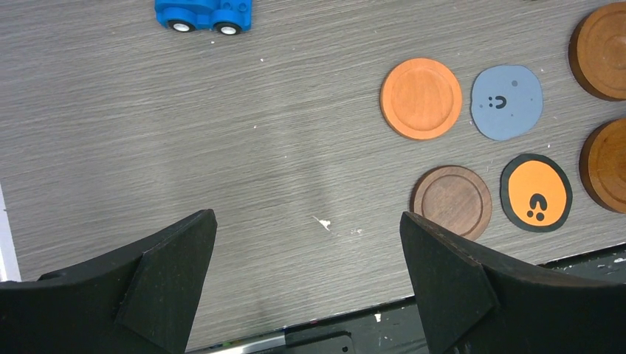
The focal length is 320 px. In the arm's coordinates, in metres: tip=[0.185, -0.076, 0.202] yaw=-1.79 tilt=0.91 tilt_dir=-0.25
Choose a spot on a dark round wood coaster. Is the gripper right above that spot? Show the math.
Dark round wood coaster: at (450, 193)
Spot straight below the gripper: (300, 202)
Offset right in the picture ≈ 0.164 m
Offset up in the picture ≈ 0.010 m
Picture right, in the arm's axes = (cos(yaw), sin(yaw)) = (cos(-1.79), sin(-1.79)) = (-0.217, -0.976)
Picture up, in the arm's axes = (-sin(yaw), cos(yaw)) = (0.976, -0.217)
Move = offset right × picture right + offset up × picture up = 0.164 × (-0.217, -0.976) + 0.010 × (0.976, -0.217) = (-0.026, -0.162) m
Target = tip + move = (0.185, -0.076) + (-0.026, -0.162) = (0.159, -0.238) m
Distance to move = √((-0.026)² + (-0.162)²) = 0.164 m
Lined up (within 0.02 m)? 0.164 ≥ 0.02, so no
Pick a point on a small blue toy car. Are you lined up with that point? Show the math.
Small blue toy car: at (222, 16)
Spot straight below the gripper: (300, 202)
Offset right in the picture ≈ -0.078 m
Offset up in the picture ≈ 0.183 m
Picture right, in the arm's axes = (cos(yaw), sin(yaw)) = (cos(-1.79), sin(-1.79)) = (-0.217, -0.976)
Picture up, in the arm's axes = (-sin(yaw), cos(yaw)) = (0.976, -0.217)
Move = offset right × picture right + offset up × picture up = -0.078 × (-0.217, -0.976) + 0.183 × (0.976, -0.217) = (0.196, 0.036) m
Target = tip + move = (0.185, -0.076) + (0.196, 0.036) = (0.381, -0.040) m
Distance to move = √(0.196² + 0.036²) = 0.199 m
Lined up (within 0.02 m)? 0.199 ≥ 0.02, so no
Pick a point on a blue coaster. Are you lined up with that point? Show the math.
Blue coaster: at (507, 95)
Spot straight below the gripper: (300, 202)
Offset right in the picture ≈ 0.231 m
Offset up in the picture ≈ 0.120 m
Picture right, in the arm's axes = (cos(yaw), sin(yaw)) = (cos(-1.79), sin(-1.79)) = (-0.217, -0.976)
Picture up, in the arm's axes = (-sin(yaw), cos(yaw)) = (0.976, -0.217)
Move = offset right × picture right + offset up × picture up = 0.231 × (-0.217, -0.976) + 0.120 × (0.976, -0.217) = (0.067, -0.251) m
Target = tip + move = (0.185, -0.076) + (0.067, -0.251) = (0.252, -0.327) m
Distance to move = √(0.067² + (-0.251)²) = 0.260 m
Lined up (within 0.02 m)? 0.260 ≥ 0.02, so no
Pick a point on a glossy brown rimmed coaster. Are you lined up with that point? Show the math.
Glossy brown rimmed coaster: at (599, 37)
Spot straight below the gripper: (300, 202)
Offset right in the picture ≈ 0.334 m
Offset up in the picture ≈ 0.186 m
Picture right, in the arm's axes = (cos(yaw), sin(yaw)) = (cos(-1.79), sin(-1.79)) = (-0.217, -0.976)
Picture up, in the arm's axes = (-sin(yaw), cos(yaw)) = (0.976, -0.217)
Move = offset right × picture right + offset up × picture up = 0.334 × (-0.217, -0.976) + 0.186 × (0.976, -0.217) = (0.109, -0.366) m
Target = tip + move = (0.185, -0.076) + (0.109, -0.366) = (0.294, -0.442) m
Distance to move = √(0.109² + (-0.366)²) = 0.382 m
Lined up (within 0.02 m)? 0.382 ≥ 0.02, so no
